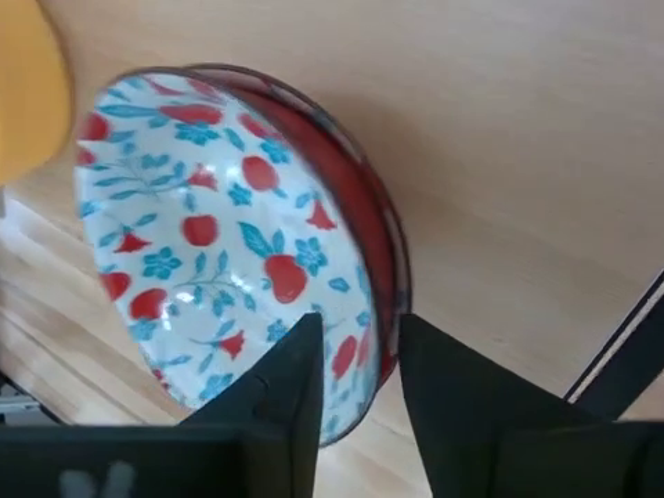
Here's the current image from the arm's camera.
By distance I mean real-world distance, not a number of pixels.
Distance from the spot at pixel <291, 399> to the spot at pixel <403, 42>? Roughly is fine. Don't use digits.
Thirteen centimetres
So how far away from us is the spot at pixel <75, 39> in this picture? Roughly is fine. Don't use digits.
Twenty-one centimetres
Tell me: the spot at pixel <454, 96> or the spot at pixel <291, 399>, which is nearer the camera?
The spot at pixel <291, 399>
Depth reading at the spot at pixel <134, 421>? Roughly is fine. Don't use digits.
Fifty-nine centimetres
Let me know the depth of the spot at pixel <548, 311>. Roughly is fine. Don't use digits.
Sixteen centimetres
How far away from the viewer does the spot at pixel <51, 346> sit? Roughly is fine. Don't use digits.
Sixty-three centimetres
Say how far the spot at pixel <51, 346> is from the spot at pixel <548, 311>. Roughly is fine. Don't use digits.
Sixty-eight centimetres
